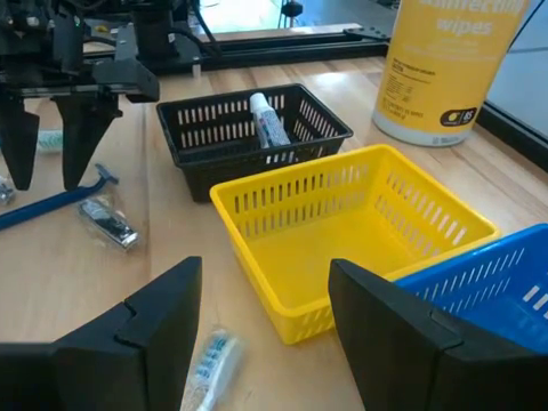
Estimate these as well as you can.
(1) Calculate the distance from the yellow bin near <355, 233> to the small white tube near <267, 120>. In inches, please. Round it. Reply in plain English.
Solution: Measured in 3D, the distance from the yellow bin near <355, 233> to the small white tube near <267, 120> is 5 inches.
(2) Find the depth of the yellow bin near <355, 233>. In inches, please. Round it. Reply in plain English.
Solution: The yellow bin near <355, 233> has a depth from the camera of 12 inches.
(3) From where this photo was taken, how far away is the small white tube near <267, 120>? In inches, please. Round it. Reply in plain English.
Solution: Relative to the camera, the small white tube near <267, 120> sits at a depth of 14 inches.
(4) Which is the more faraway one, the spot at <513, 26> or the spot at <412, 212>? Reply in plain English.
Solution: Comparing the spot at <412, 212> and the spot at <513, 26>, the more distant object is the spot at <513, 26>.
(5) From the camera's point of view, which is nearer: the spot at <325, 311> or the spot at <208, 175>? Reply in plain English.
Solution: Between the spot at <325, 311> and the spot at <208, 175>, the one that comes first in depth is the spot at <325, 311>.
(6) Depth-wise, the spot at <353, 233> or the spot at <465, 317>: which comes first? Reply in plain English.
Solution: Comparing the spot at <353, 233> with the spot at <465, 317>, the nearer to the camera is the spot at <465, 317>.
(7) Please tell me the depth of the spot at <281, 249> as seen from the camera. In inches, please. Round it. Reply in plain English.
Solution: In this image, the depth of the spot at <281, 249> is roughly 11 inches.
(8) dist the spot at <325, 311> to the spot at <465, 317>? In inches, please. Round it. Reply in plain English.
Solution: Measured point to point, the spot at <325, 311> and the spot at <465, 317> are 4 inches apart.
